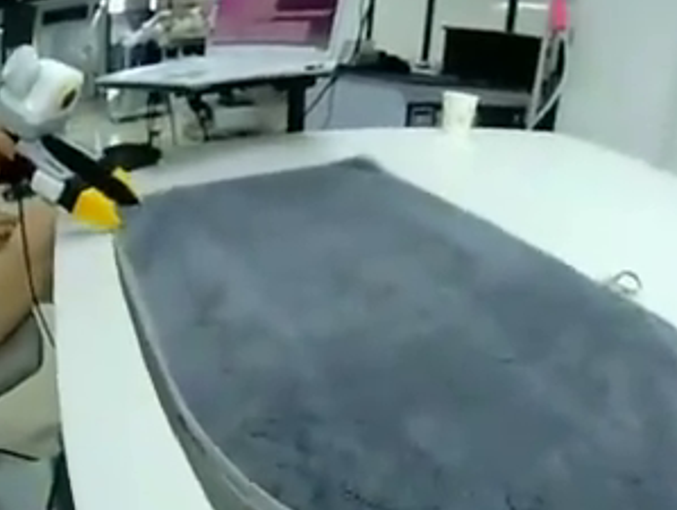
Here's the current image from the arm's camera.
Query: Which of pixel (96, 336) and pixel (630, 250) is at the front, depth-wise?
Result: Pixel (96, 336)
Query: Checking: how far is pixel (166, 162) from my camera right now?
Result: Around 660 millimetres
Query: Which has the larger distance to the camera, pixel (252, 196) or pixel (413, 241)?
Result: Pixel (252, 196)
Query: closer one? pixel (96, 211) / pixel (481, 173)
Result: Pixel (96, 211)
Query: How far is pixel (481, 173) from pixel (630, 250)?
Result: Around 265 millimetres
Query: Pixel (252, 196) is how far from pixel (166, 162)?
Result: Around 242 millimetres
